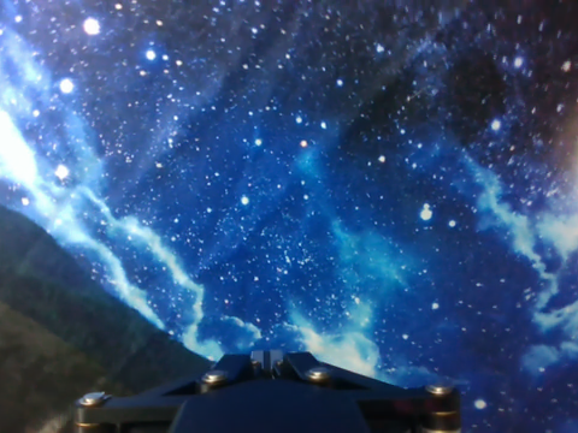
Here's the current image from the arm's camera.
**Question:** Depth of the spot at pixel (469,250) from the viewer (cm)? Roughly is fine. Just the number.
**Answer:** 37

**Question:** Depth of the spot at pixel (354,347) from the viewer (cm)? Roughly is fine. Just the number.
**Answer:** 39

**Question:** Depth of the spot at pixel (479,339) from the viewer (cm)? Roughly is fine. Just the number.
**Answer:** 39

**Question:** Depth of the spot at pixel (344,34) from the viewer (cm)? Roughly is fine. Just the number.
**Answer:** 33

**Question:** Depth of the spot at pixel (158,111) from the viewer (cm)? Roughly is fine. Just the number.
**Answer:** 34

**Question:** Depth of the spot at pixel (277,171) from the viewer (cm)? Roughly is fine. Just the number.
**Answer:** 35

